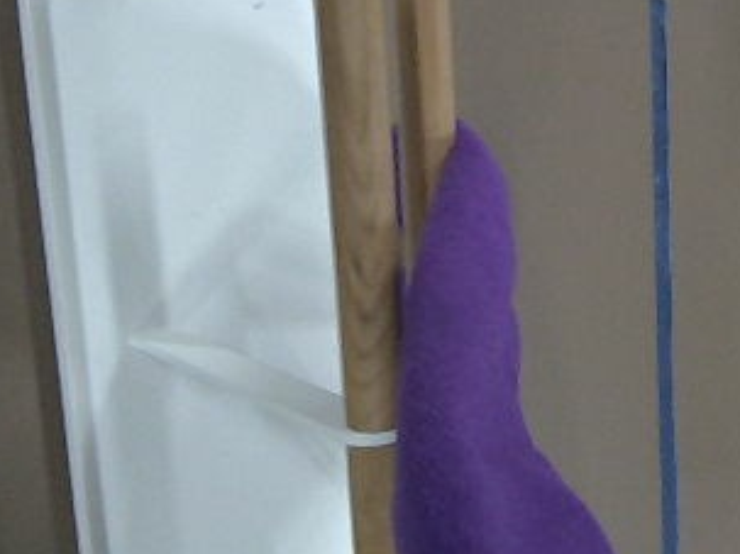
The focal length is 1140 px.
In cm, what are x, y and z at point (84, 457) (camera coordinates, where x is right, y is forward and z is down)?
(-9.0, 37.2, 5.7)

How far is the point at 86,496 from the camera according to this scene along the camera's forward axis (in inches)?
14.74

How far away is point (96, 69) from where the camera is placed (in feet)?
1.171

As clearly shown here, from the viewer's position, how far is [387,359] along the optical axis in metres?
0.276

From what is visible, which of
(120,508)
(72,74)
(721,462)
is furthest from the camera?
(721,462)

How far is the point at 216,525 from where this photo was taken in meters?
0.402

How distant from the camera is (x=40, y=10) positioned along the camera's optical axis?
34.4 cm

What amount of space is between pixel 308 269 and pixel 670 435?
21.8 centimetres

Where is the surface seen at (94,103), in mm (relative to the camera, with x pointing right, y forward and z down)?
(-86, 358, -54)

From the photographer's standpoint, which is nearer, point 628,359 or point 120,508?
point 120,508

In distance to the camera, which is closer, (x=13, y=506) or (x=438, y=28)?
(x=438, y=28)

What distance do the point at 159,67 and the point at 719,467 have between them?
0.342 m

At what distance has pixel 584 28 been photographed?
1.536ft

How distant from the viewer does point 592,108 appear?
47.7 cm

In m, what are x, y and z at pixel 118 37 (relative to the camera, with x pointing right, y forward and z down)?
(-0.079, 0.359, -0.075)

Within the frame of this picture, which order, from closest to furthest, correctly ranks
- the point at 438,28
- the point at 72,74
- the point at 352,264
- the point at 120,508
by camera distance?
the point at 352,264, the point at 438,28, the point at 72,74, the point at 120,508

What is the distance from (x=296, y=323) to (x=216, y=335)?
1.21 inches

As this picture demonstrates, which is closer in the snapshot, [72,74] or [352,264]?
[352,264]

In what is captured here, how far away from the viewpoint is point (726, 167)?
529 mm

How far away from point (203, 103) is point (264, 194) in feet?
0.125

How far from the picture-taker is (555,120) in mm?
466

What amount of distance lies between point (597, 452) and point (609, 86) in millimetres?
162

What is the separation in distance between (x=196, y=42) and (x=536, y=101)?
151mm
